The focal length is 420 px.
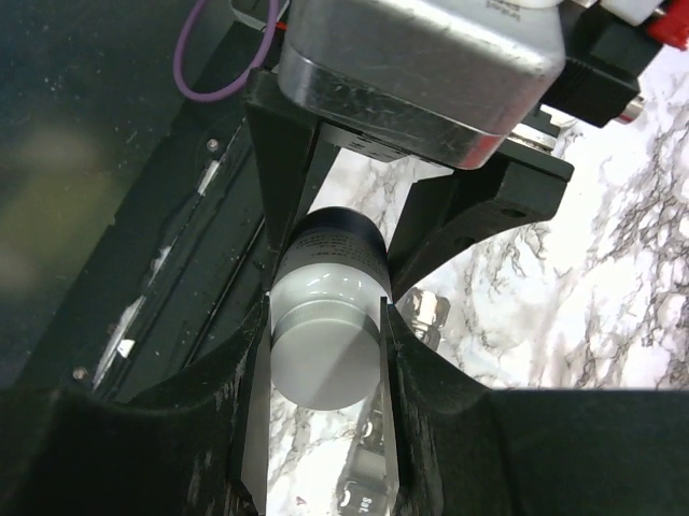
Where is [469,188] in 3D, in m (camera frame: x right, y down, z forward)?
(0.042, -0.024, 0.143)

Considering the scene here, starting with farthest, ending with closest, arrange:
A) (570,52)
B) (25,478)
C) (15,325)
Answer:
(15,325) → (570,52) → (25,478)

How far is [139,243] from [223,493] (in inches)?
14.25

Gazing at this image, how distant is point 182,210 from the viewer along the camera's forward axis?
1.308 feet

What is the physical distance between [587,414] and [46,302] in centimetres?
44.8

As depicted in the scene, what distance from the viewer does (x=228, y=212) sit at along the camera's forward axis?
40.4 centimetres

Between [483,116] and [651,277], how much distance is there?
455mm

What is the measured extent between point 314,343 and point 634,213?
1.417 ft

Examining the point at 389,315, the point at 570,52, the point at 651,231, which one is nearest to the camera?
the point at 570,52

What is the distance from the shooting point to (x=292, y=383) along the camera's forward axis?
5.69 inches

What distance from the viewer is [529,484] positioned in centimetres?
3.2

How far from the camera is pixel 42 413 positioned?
0.120 feet

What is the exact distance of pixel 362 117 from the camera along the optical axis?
0.071 meters

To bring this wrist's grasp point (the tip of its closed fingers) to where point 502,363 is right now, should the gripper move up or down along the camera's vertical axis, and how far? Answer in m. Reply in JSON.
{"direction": "down", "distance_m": 0.078}

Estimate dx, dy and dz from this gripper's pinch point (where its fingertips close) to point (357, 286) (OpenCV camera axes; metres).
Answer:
(0.010, -0.010, 0.004)

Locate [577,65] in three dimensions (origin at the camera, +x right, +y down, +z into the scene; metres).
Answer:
(0.036, -0.030, 0.065)

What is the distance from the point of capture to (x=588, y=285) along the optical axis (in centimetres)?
41.4

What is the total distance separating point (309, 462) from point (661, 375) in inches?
13.54

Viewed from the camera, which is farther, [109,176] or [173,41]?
[173,41]

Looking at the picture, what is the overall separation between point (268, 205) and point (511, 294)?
1.025 ft

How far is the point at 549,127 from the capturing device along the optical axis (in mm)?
128

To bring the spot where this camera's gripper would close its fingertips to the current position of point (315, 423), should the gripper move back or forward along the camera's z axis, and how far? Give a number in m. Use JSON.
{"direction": "forward", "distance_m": 0.225}

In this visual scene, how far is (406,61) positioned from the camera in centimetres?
6.2

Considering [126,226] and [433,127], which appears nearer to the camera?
[433,127]

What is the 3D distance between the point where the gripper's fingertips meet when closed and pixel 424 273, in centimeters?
5.4

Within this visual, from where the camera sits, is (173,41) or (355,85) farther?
(173,41)

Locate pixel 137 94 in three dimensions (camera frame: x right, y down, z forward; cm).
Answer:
(-20.9, -16.6, 41.7)
